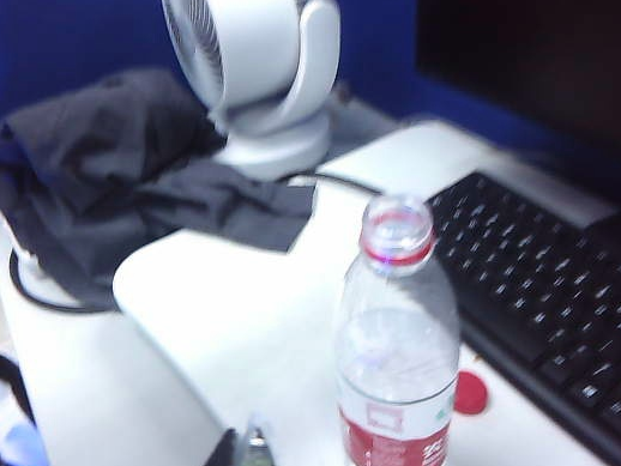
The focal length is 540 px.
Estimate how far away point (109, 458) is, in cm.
45.2
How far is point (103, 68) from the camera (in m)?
0.734
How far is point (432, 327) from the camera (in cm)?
25.0
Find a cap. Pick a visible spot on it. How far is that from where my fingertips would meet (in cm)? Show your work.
Where the fingertips would meet: pixel (242, 435), depth ≈ 9.6 cm
Cap: pixel (470, 393), depth ≈ 40.3 cm
Ahead = object depth − fingertip depth = 40.3 − 9.6 = 30.7 cm
Right of the fingertips ≈ 13.9 cm
Down from the fingertips ≈ 8.8 cm
Straight-line distance = √(ahead² + right² + down²) = √(30.7² + 13.9² + 8.8²) = 34.8 cm
